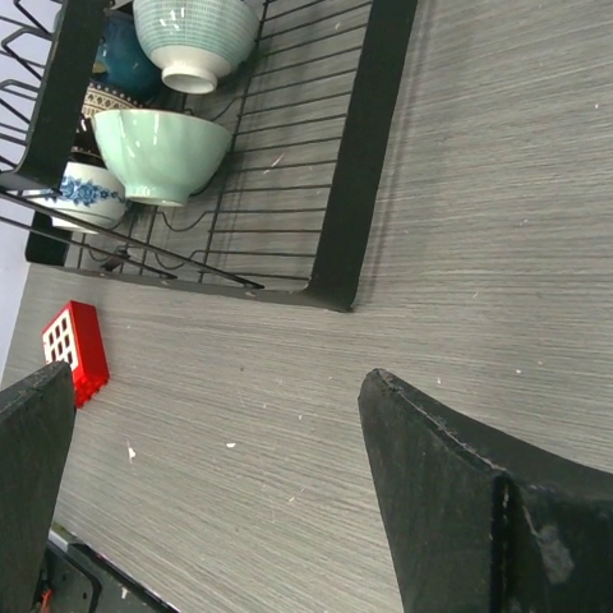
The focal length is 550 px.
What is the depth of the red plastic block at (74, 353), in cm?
58.9
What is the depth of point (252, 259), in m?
0.456
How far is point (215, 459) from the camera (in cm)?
44.2
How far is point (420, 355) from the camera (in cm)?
34.0
